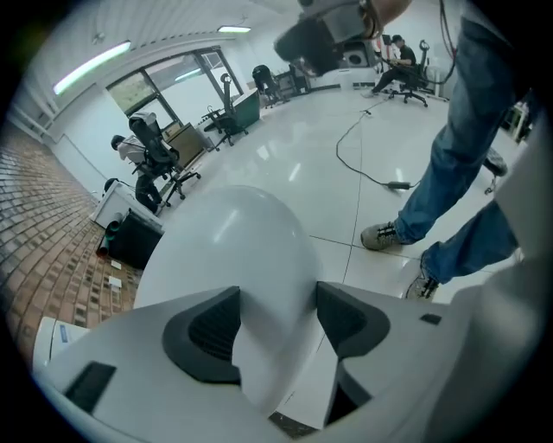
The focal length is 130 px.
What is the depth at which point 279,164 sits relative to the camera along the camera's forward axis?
1118 millimetres

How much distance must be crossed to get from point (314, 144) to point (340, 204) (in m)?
0.77

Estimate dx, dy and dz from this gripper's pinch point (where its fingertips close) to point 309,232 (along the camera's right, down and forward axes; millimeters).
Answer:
(152, 22, 536)

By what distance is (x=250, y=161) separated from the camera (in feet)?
4.52

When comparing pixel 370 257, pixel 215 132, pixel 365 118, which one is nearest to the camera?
pixel 370 257

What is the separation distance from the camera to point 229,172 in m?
1.41

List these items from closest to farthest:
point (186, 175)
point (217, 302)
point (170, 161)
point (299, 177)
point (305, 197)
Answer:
point (217, 302), point (305, 197), point (299, 177), point (170, 161), point (186, 175)

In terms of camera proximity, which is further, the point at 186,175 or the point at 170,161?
the point at 186,175

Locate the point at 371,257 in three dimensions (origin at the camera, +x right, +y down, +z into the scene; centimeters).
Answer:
(39.6, 16.9, 46.9)

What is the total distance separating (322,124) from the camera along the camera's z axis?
54.06 inches

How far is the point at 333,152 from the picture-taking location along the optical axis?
0.95 m

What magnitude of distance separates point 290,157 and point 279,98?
12.609 feet

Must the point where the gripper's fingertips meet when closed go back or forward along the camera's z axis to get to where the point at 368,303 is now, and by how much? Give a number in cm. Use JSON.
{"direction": "back", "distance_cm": 5.0}

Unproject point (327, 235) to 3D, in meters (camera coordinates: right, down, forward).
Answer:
(0.239, 0.089, 0.600)

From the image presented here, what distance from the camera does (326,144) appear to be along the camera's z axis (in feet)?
3.48

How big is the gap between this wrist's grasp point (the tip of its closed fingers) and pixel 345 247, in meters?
0.52

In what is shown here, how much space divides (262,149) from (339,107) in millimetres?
1513

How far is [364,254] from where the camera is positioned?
19.20 inches

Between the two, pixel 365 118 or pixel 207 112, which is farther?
pixel 207 112

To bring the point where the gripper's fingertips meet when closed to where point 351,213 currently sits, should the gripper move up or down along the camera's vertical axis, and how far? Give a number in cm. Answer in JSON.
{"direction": "up", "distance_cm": 7.4}

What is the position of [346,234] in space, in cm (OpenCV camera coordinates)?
(32.0, 7.9, 57.0)

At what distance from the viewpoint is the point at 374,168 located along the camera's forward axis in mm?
722

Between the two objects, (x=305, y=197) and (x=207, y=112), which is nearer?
(x=305, y=197)

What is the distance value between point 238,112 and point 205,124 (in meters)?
0.71

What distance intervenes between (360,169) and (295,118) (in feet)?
5.59

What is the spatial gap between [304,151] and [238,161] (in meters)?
0.83

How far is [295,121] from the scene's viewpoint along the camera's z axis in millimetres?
1733
